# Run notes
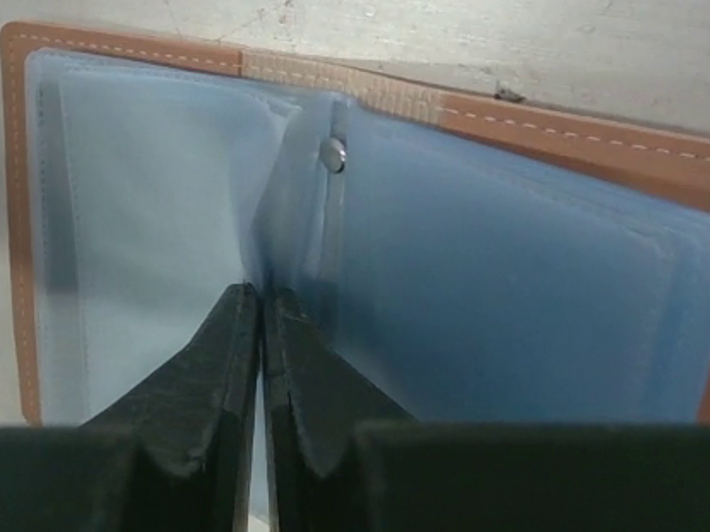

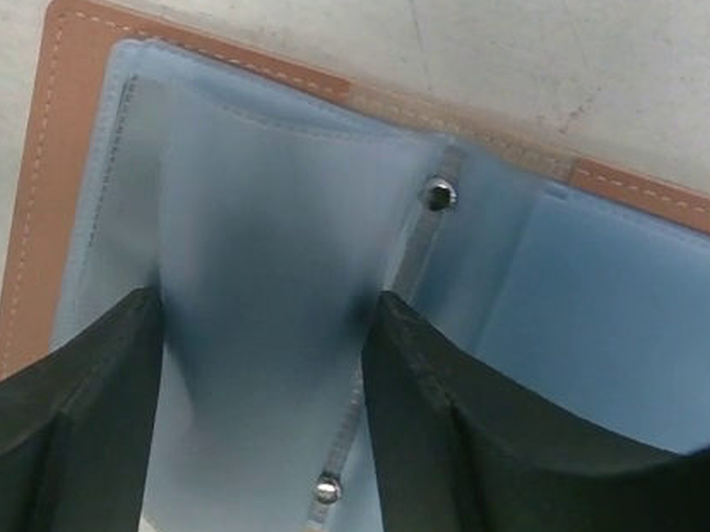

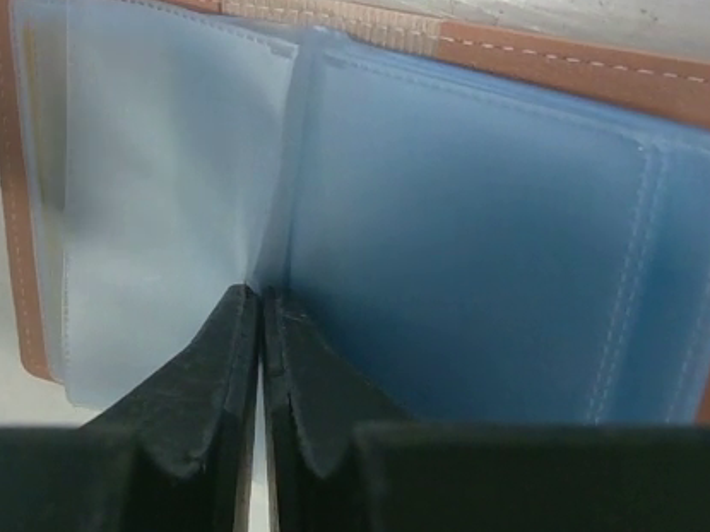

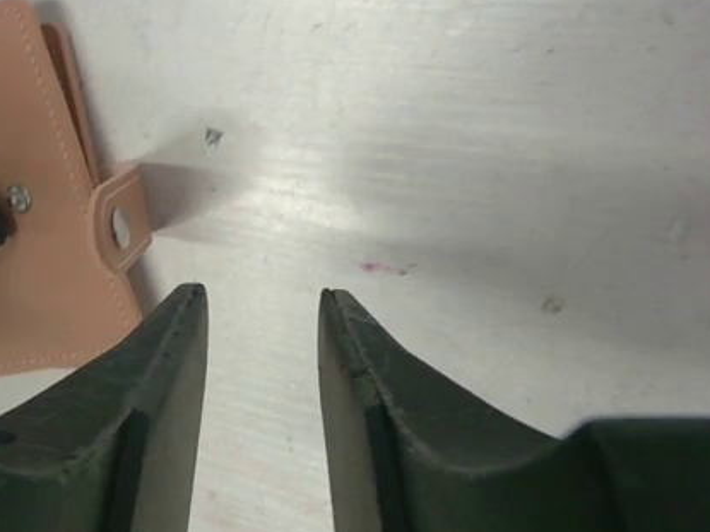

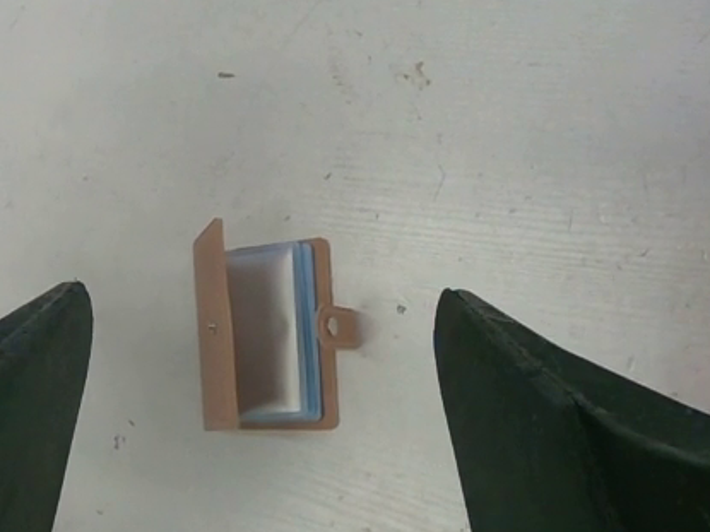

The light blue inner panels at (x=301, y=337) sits 41 cm from the camera.
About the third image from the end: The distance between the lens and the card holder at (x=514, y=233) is 12 cm.
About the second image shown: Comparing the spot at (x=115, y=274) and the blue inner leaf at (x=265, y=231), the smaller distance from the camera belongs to the blue inner leaf at (x=265, y=231).
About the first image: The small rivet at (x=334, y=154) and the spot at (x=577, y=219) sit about 4 cm from each other.
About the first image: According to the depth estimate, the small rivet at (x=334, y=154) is 13 cm from the camera.
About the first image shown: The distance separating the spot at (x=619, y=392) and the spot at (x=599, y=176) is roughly 4 cm.
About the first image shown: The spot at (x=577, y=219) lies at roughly 12 cm from the camera.
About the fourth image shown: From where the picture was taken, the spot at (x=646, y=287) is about 18 cm away.
